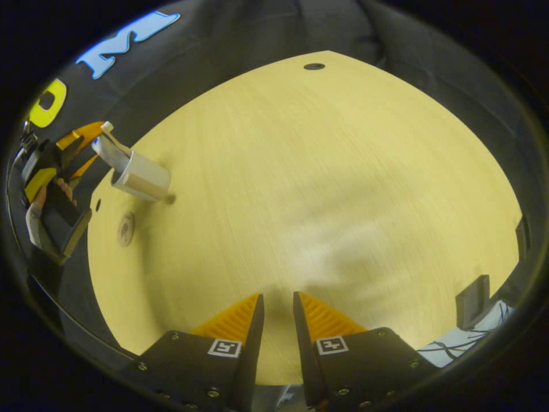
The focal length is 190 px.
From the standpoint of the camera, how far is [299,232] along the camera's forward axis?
196 mm

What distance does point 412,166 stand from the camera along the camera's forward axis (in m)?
0.184

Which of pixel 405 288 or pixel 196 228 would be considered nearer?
pixel 405 288

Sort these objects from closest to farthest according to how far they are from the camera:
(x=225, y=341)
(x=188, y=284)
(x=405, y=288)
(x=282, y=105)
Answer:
(x=225, y=341) < (x=405, y=288) < (x=188, y=284) < (x=282, y=105)

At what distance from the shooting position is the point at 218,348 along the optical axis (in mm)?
58

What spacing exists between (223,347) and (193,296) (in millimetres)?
172

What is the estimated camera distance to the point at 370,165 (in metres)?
0.203

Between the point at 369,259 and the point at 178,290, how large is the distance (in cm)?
24.3

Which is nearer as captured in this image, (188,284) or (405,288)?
(405,288)

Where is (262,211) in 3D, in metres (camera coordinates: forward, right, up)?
(0.219, -0.013, -0.007)

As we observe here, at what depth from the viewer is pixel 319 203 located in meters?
0.203

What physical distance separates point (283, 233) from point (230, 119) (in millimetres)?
271

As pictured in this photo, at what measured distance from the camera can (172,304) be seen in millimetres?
204

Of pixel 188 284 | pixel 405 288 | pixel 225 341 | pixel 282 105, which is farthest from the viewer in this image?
pixel 282 105

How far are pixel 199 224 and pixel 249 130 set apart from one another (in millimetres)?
185

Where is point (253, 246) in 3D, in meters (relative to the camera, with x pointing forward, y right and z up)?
(0.205, -0.024, -0.050)

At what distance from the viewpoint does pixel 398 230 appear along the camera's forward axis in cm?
16.5

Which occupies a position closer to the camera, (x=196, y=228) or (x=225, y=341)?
(x=225, y=341)

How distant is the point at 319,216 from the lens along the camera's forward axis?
0.197 metres

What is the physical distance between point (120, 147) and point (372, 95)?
1.381 feet

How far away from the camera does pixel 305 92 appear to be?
0.968ft

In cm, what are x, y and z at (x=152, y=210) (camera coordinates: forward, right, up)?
(28.8, -21.7, -0.4)

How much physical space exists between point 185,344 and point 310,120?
314mm
